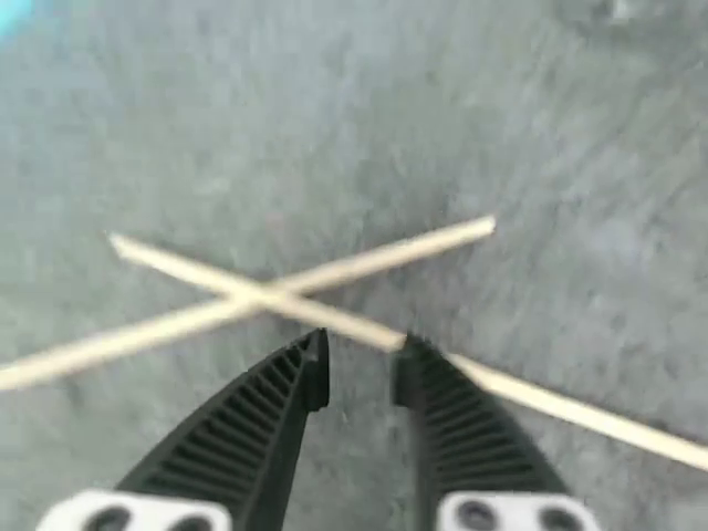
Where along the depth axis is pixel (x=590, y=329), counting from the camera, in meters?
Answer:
around 0.153 meters
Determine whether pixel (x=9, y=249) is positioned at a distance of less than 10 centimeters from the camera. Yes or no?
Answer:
no
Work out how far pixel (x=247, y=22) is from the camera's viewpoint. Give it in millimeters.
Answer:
around 214 millimeters
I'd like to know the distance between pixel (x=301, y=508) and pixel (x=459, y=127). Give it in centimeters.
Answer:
around 13.7 centimeters
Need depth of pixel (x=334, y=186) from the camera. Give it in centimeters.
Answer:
around 18.0 centimeters
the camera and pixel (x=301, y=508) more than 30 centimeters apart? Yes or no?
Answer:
no
